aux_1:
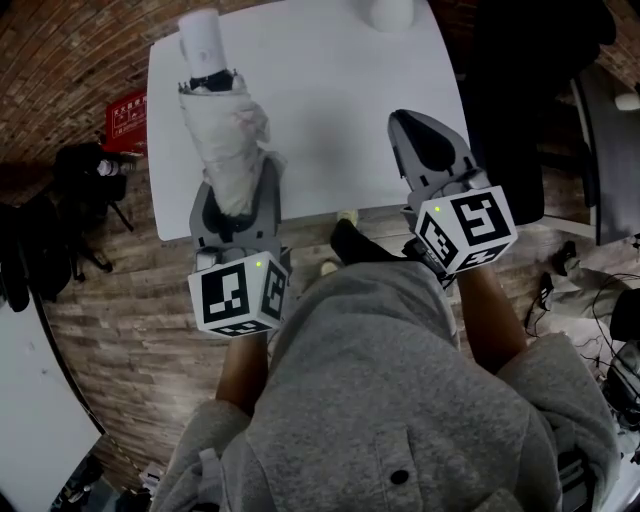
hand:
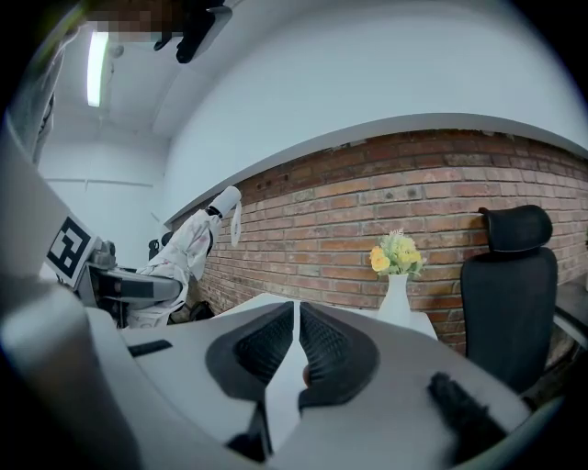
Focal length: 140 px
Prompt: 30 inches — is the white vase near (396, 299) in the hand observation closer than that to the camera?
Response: Yes

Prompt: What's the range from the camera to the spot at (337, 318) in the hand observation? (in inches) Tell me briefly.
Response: About 3.1 inches from the camera.

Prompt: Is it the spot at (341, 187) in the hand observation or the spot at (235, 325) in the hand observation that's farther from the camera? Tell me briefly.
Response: The spot at (341, 187) in the hand observation lies farther out.

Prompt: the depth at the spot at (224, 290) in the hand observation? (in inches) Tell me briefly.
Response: 41.5 inches from the camera.

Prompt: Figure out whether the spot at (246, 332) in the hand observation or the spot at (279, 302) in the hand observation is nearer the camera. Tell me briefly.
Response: The spot at (246, 332) in the hand observation is closest.

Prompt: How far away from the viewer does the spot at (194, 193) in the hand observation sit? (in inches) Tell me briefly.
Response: I'd say 39.8 inches.

